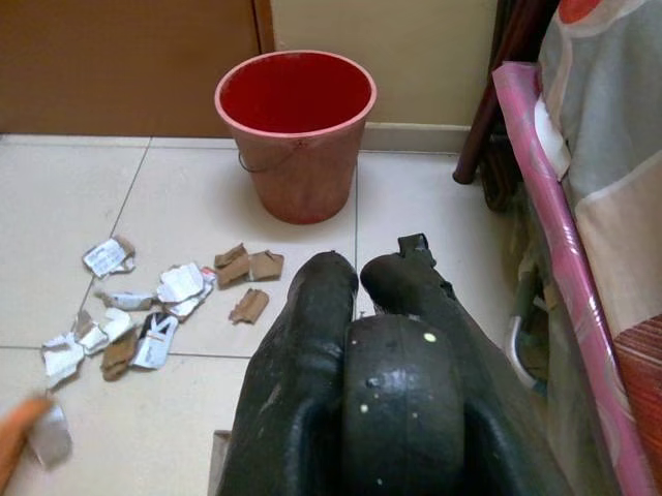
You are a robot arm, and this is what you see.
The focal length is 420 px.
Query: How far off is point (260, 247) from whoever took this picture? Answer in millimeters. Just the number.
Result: 929
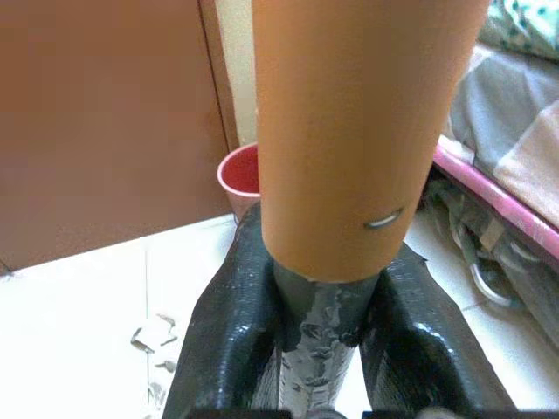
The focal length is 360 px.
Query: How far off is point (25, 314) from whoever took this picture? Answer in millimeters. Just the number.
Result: 978
